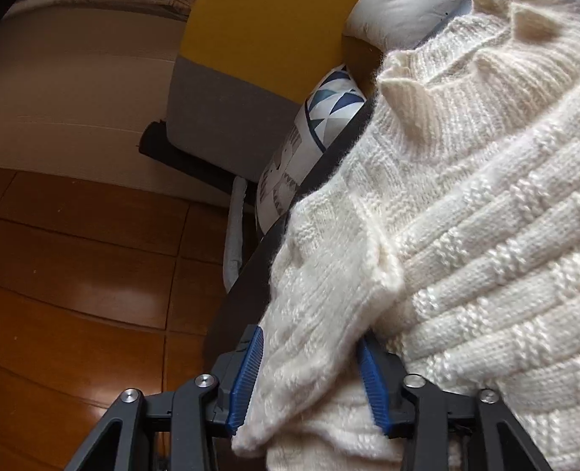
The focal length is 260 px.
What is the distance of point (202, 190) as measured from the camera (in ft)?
4.49

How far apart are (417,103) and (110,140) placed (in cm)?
141.8

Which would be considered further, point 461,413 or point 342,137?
point 342,137

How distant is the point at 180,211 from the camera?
1381mm

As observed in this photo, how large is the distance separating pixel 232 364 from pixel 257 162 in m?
0.87

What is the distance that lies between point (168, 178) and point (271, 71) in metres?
0.91

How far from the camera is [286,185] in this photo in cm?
60.6

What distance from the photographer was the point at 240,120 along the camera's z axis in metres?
0.77

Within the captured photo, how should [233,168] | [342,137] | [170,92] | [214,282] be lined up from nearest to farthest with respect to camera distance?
[342,137]
[170,92]
[233,168]
[214,282]

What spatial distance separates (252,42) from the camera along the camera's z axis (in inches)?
21.89

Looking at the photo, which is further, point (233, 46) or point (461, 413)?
point (233, 46)

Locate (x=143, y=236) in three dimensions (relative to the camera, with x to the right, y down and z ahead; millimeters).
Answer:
(-772, -12, 1211)

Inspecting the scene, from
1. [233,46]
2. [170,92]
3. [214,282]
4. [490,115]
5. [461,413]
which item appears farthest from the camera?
[214,282]

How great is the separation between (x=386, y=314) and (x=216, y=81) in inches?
31.49

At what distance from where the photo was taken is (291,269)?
20.5 centimetres

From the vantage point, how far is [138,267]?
1.12 meters

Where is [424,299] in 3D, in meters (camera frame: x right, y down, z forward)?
(0.051, 0.023, 0.086)

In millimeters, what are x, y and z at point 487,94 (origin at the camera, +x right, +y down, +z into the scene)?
(86, -67, 78)

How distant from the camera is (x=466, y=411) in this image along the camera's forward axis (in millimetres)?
53

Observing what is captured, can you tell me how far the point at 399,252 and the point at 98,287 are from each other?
1.30 m

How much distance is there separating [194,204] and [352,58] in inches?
46.29

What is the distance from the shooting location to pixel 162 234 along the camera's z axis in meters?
1.27

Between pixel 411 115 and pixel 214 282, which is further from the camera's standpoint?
pixel 214 282
